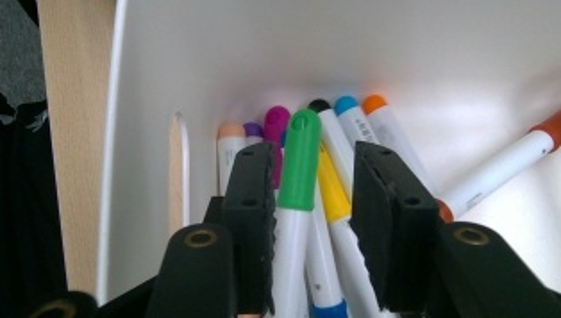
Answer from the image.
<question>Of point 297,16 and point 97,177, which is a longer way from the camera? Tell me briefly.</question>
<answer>It's point 97,177.</answer>
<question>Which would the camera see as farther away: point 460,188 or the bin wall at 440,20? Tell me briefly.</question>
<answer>Point 460,188, I'd say.</answer>
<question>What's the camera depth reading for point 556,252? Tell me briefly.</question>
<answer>217 mm from the camera.</answer>
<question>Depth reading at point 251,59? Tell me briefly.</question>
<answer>It's roughly 175 mm from the lens.</answer>
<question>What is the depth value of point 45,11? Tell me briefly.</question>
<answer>It's 241 mm away.</answer>
